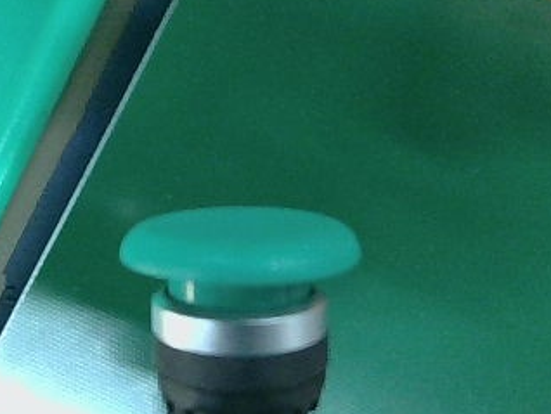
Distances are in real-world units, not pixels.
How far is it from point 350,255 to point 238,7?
2.94 inches

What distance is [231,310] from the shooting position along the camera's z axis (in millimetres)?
129

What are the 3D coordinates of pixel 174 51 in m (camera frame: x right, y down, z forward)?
(-0.023, -0.036, 0.185)

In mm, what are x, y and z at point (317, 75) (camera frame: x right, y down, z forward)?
(10, -30, 188)

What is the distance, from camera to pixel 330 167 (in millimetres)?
189

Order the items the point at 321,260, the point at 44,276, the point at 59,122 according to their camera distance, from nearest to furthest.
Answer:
the point at 321,260
the point at 44,276
the point at 59,122

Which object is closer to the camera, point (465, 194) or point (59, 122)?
point (465, 194)

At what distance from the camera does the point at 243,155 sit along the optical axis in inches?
7.38

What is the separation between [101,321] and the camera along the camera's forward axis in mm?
188

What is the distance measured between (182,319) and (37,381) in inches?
3.04

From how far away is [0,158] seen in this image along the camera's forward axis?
226 mm

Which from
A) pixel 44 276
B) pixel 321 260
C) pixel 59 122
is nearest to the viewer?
pixel 321 260

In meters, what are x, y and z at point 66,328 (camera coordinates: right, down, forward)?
(-0.049, 0.029, 0.187)

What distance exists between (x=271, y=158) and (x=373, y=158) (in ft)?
0.077

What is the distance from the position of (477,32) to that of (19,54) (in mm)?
137

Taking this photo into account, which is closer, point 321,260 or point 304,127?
point 321,260

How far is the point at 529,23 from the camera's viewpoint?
18.9cm

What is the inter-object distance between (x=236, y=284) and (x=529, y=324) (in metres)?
0.092

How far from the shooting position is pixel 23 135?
225 millimetres

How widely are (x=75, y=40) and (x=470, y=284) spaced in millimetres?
124

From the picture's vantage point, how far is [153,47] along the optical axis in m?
0.186

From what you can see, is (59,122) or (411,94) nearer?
(411,94)

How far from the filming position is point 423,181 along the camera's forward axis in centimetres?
19.0
